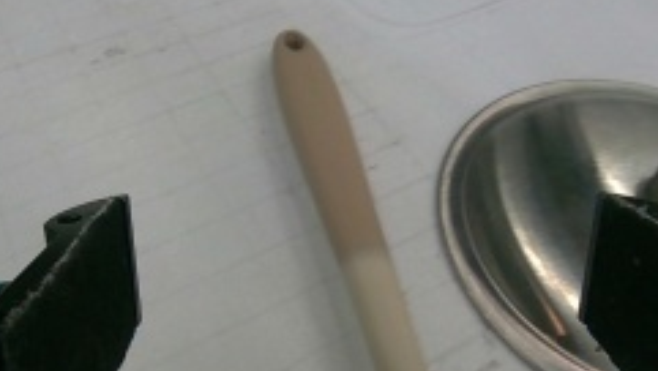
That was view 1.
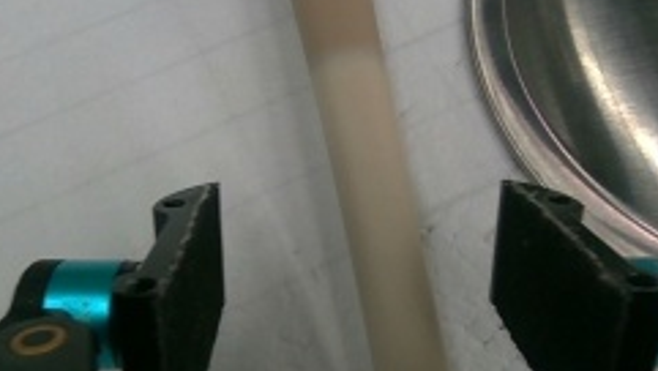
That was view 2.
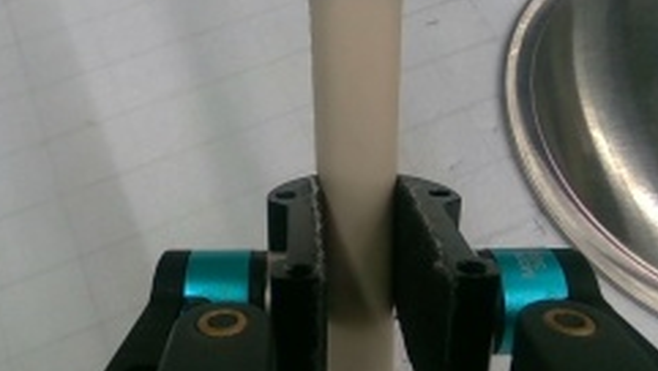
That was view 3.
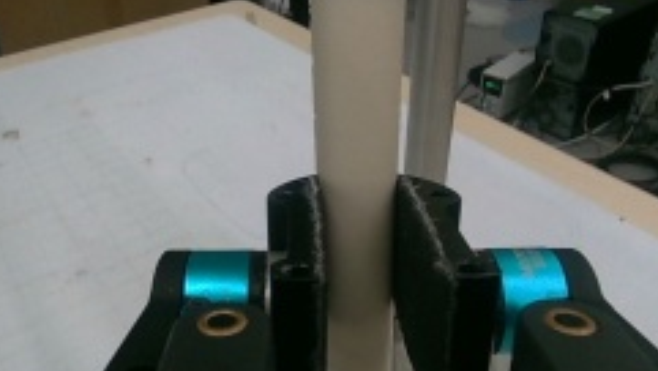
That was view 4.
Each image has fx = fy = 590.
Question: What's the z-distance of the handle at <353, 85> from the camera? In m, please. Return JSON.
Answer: {"result_m": 0.094}

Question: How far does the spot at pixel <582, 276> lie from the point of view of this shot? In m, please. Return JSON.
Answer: {"result_m": 0.080}

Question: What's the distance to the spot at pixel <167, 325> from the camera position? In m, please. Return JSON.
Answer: {"result_m": 0.077}

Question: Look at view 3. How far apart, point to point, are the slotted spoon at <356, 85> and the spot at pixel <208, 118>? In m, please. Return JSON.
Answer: {"result_m": 0.094}

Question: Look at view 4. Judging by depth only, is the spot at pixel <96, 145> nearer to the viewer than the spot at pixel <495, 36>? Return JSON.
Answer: {"result": true}

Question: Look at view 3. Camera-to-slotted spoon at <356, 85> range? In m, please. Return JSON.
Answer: {"result_m": 0.094}

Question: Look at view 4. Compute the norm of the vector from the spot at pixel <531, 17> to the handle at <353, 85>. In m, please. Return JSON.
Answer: {"result_m": 2.703}

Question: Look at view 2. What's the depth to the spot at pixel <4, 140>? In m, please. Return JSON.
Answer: {"result_m": 0.132}

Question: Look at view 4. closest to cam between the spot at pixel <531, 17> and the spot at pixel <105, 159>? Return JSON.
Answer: {"result": "spot at pixel <105, 159>"}

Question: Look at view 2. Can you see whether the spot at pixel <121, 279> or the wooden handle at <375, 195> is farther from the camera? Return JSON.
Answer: {"result": "wooden handle at <375, 195>"}

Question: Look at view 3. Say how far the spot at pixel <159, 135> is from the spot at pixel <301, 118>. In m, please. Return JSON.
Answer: {"result_m": 0.043}

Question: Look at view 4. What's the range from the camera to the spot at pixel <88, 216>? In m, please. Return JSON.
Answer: {"result_m": 0.447}

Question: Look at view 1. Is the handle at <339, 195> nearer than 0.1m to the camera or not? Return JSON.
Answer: {"result": false}

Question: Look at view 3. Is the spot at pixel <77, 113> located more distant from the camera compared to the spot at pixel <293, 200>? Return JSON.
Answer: {"result": true}

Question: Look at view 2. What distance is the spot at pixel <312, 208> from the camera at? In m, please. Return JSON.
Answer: {"result_m": 0.127}

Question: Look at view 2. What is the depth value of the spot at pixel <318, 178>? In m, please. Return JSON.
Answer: {"result_m": 0.130}

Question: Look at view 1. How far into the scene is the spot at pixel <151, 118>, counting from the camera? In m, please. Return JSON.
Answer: {"result_m": 0.234}

